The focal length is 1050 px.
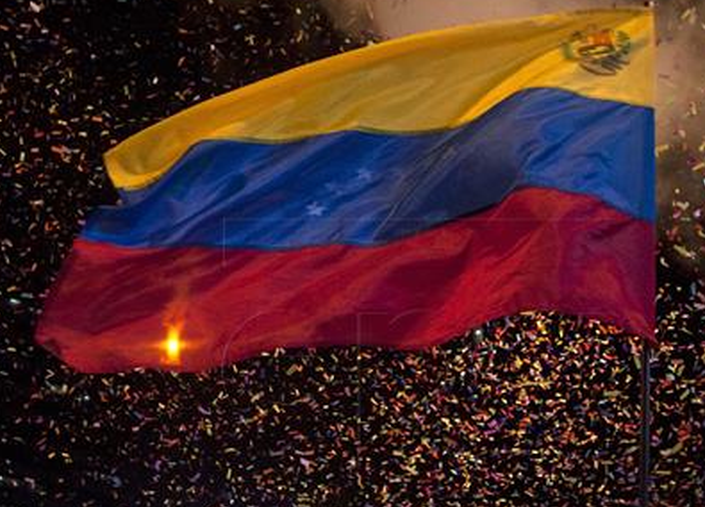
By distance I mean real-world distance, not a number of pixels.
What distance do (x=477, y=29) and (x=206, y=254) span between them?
1865 millimetres

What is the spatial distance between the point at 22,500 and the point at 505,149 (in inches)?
1838

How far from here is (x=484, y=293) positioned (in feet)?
16.1

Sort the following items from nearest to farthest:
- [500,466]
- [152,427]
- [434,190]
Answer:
[434,190] < [500,466] < [152,427]

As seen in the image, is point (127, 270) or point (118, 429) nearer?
point (127, 270)

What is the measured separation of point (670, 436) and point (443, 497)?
428cm

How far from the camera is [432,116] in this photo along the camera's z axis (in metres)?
5.60

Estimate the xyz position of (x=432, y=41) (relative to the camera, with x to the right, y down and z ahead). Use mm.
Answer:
(436, -1131, 5720)

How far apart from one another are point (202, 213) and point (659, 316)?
16.3 metres

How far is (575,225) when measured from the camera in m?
4.77

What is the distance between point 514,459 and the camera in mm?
17701

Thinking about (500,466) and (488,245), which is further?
(500,466)

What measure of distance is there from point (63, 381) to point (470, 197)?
4159cm

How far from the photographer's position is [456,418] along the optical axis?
16746mm

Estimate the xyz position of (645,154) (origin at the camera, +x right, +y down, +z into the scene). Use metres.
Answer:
(1.36, -0.46, 4.86)

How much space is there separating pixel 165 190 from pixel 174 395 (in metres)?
21.5

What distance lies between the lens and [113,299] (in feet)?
18.3

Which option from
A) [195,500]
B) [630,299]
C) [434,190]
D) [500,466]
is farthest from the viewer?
[195,500]

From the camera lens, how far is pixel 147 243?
5704 mm

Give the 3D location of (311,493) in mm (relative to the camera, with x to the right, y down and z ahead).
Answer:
(-1540, 8966, 38662)

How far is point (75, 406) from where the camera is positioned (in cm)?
4727

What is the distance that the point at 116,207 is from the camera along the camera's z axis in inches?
230

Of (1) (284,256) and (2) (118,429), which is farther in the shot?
(2) (118,429)
